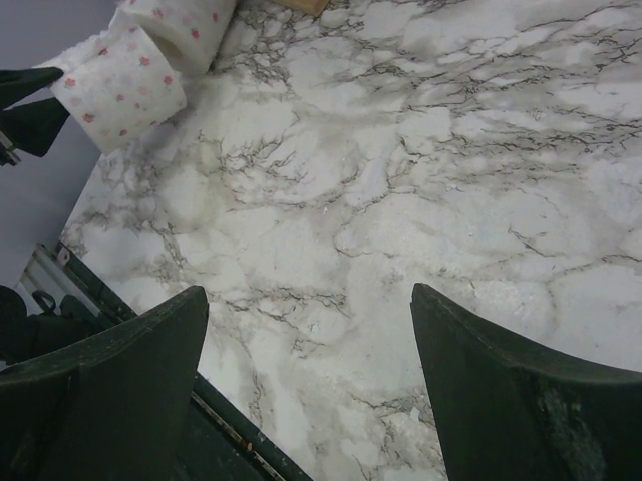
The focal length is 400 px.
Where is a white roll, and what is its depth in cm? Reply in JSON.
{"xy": [125, 90], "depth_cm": 42.6}
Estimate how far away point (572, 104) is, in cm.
23.9
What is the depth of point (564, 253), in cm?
21.6
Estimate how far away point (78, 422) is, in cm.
7.2
